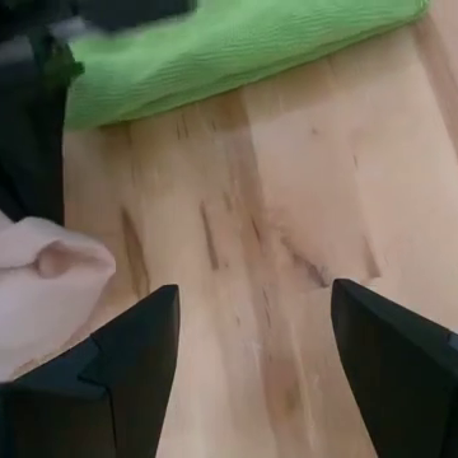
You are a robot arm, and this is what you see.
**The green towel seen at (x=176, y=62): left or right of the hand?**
The green towel seen at (x=176, y=62)? left.

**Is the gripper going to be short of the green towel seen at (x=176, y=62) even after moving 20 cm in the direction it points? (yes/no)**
no

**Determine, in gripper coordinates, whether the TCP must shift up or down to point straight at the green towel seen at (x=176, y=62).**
Move the gripper up.

